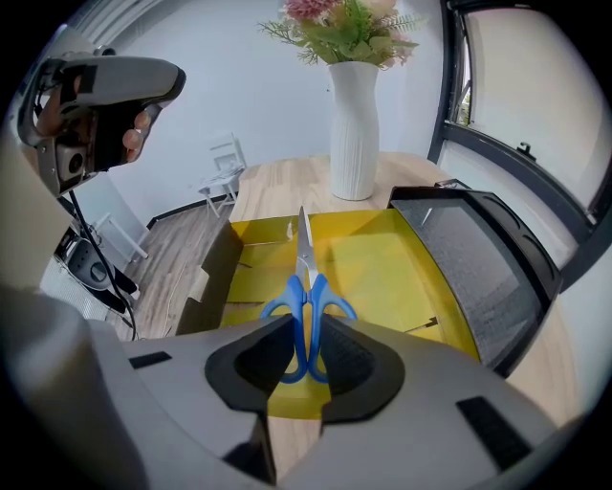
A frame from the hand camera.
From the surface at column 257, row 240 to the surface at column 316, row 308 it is 5.7 inches.
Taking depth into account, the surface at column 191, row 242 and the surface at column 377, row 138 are 71.9 inches apart.
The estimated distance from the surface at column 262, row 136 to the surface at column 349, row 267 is 71.5 inches.
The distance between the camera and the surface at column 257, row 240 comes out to 8.4 inches.
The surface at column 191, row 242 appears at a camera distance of 53.7 inches.
